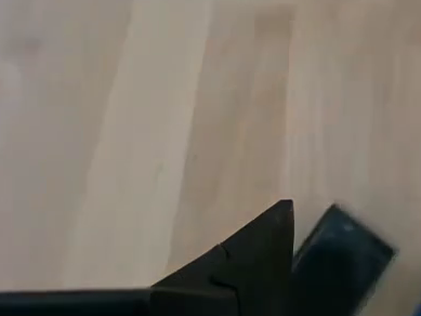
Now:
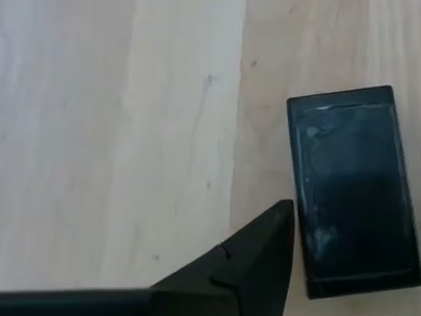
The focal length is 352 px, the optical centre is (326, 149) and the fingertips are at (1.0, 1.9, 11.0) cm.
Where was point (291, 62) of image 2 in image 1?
[225, 155]
